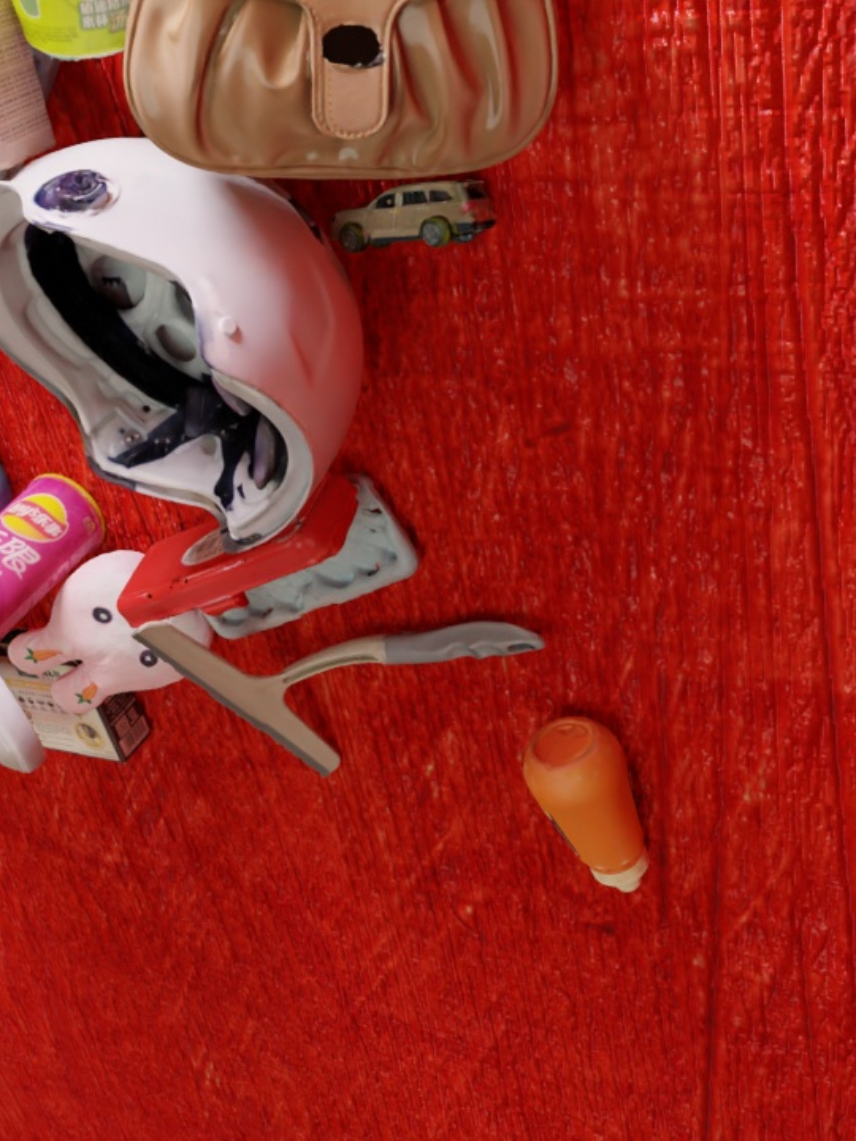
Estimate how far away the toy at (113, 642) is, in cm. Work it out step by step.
Edges: (142, 553), (32, 674)
Real span ~ 12.5 cm
Span in the image = sqrt((142 - 32)**2 + (674 - 553)**2) = 164 px
Focal length ~ 1450 px
Depth = focal length * real span / span in the image = 1450 * 12.5 / 164 = 110.5 cm
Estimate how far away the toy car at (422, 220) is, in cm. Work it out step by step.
Edges: (331, 222), (494, 210)
Real span ~ 8.9 cm
Span in the image = sqrt((494 - 331)**2 + (222 - 210)**2) = 163 px
Depth = focal length * real span / span in the image = 1450 * 8.9 / 163 = 79.2 cm
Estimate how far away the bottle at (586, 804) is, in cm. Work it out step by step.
Edges: (542, 726), (645, 871)
Real span ~ 12.1 cm
Span in the image = sqrt((645 - 542)**2 + (871 - 726)**2) = 178 px
Depth = focal length * real span / span in the image = 1450 * 12.1 / 178 = 98.6 cm
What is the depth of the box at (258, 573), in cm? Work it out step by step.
Edges: (126, 619), (399, 520)
Real span ~ 19.8 cm
Span in the image = sqrt((399 - 126)**2 + (619 - 520)**2) = 290 px
Depth = focal length * real span / span in the image = 1450 * 19.8 / 290 = 99.0 cm
